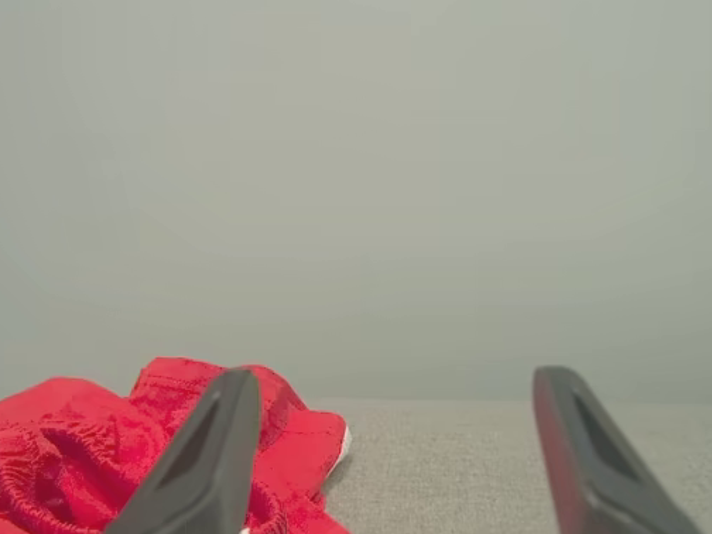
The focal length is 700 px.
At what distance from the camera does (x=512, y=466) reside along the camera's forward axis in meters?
0.380

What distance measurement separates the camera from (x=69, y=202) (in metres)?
0.752

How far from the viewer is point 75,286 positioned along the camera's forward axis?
0.786m

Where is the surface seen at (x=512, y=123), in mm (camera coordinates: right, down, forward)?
(147, -135, 656)

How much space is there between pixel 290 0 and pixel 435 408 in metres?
0.401

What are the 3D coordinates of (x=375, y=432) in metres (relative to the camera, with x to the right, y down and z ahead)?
(0.011, 0.103, 0.428)

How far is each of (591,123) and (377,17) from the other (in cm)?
22.0

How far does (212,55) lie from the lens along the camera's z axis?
67.5 centimetres

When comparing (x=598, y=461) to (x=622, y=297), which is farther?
(x=622, y=297)

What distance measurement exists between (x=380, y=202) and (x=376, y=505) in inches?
15.54

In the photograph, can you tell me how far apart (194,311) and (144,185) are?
0.471ft

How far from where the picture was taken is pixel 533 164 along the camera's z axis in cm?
66.6

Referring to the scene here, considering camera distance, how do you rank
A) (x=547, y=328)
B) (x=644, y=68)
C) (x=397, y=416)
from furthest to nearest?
(x=547, y=328) > (x=644, y=68) > (x=397, y=416)

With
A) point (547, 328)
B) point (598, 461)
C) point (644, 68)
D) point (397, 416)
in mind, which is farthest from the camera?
point (547, 328)

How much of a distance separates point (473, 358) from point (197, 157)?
1.159 ft

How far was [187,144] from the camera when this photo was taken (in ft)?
2.327

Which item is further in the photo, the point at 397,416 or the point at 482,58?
the point at 482,58

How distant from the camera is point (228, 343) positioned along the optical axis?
780 millimetres

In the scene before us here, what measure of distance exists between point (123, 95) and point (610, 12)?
0.465 meters

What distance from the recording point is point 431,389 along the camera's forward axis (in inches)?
30.02

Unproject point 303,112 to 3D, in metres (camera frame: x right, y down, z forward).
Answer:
(-0.051, -0.148, 0.681)

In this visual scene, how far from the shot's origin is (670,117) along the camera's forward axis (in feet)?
2.078
